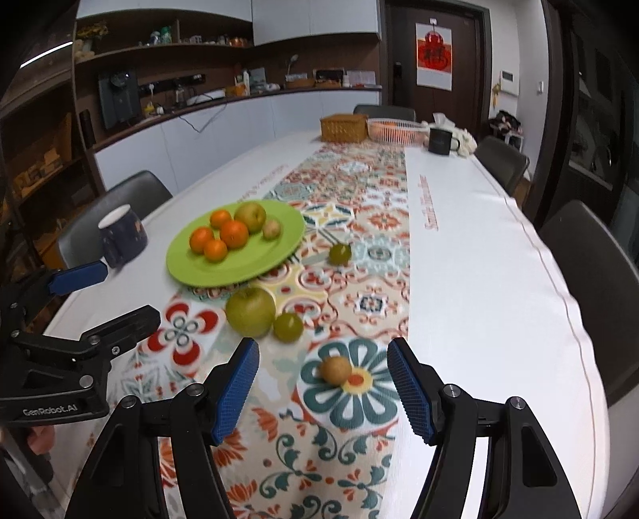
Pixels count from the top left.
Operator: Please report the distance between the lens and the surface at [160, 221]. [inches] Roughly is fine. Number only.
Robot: 18
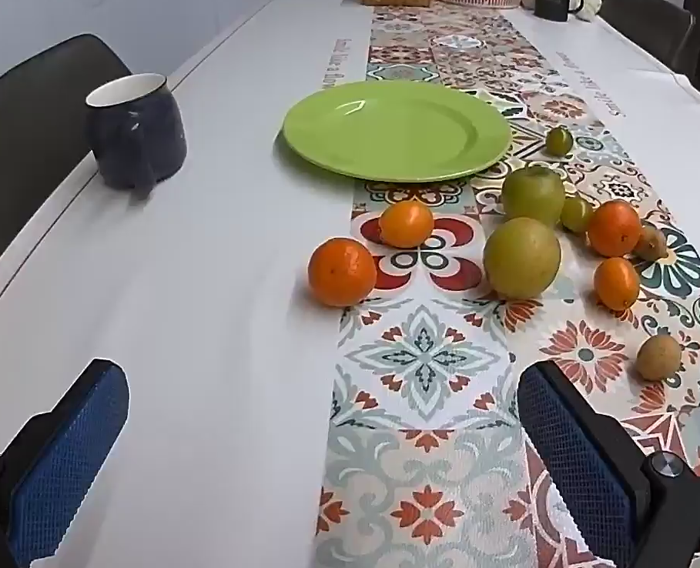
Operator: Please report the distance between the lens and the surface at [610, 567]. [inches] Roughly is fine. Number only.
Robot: 7
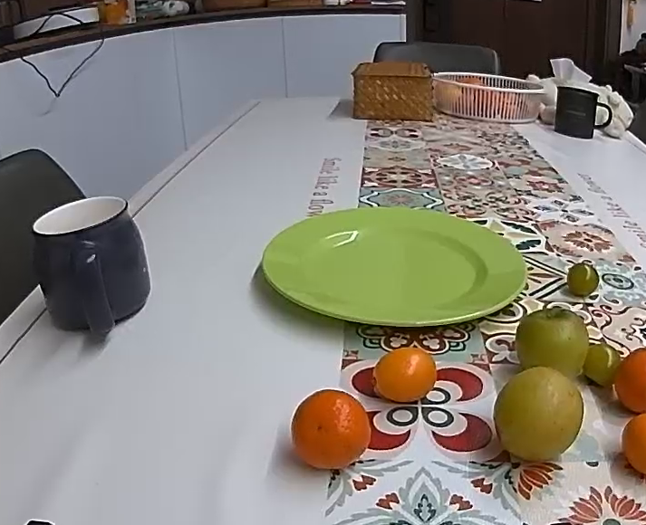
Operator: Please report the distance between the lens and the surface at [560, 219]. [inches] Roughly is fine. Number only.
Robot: 24
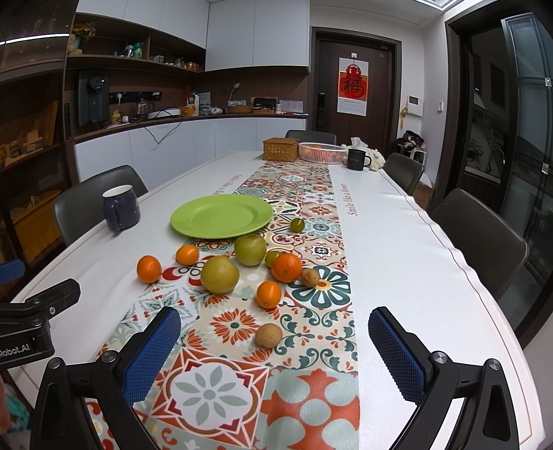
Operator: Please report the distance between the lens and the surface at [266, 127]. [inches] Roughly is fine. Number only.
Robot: 80
